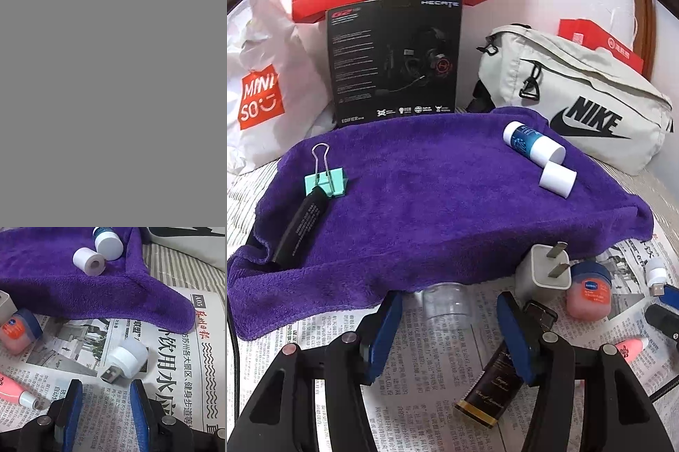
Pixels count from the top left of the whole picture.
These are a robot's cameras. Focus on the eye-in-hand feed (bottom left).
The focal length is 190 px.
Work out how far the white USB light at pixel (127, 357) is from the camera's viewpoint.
11cm.
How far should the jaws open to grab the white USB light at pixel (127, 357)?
2cm.
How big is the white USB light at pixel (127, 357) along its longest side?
3cm.
